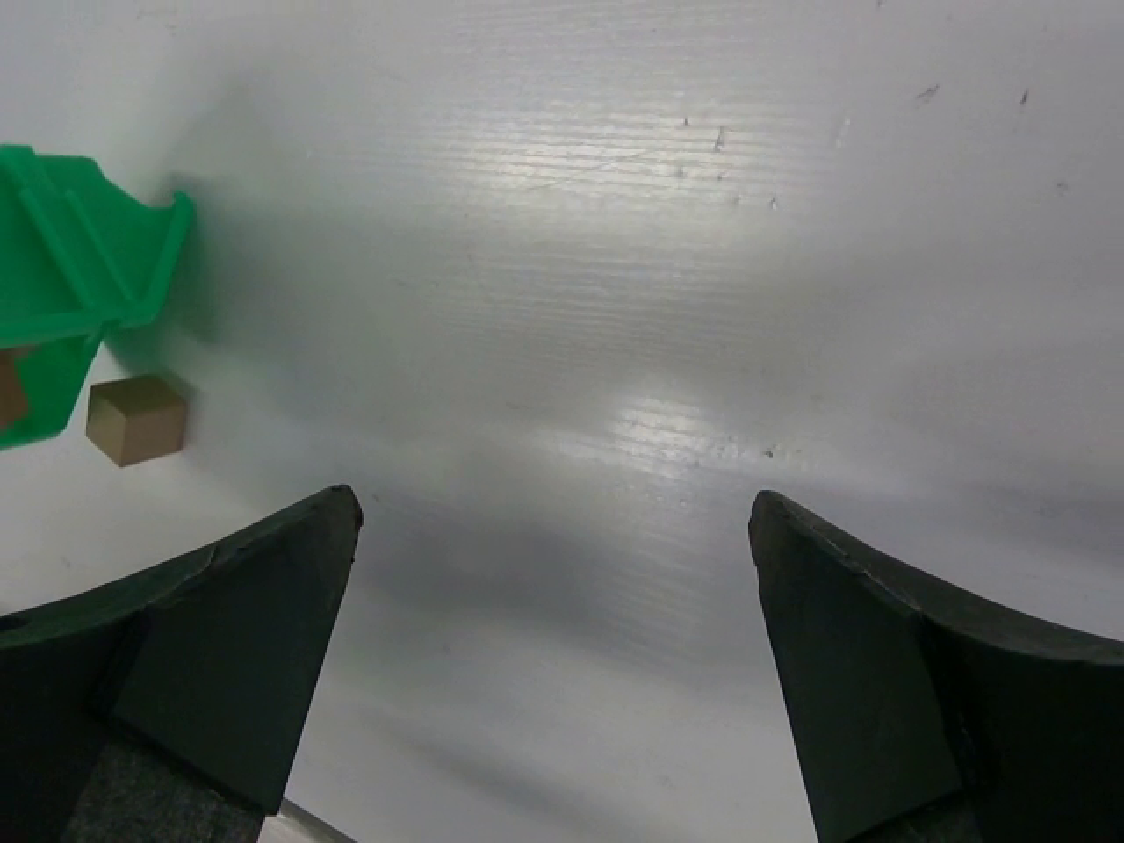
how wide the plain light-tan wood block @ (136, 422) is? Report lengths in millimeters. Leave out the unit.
47

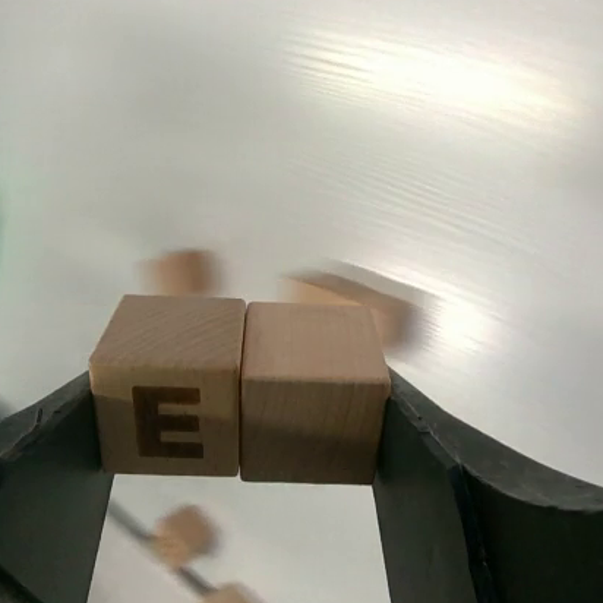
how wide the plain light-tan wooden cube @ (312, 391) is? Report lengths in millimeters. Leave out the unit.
30

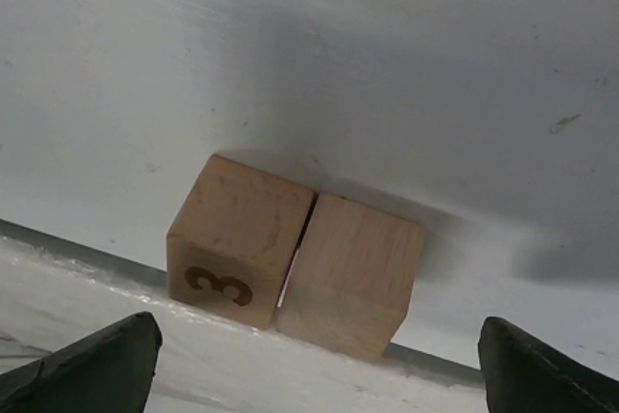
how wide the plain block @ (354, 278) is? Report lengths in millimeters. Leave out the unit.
30

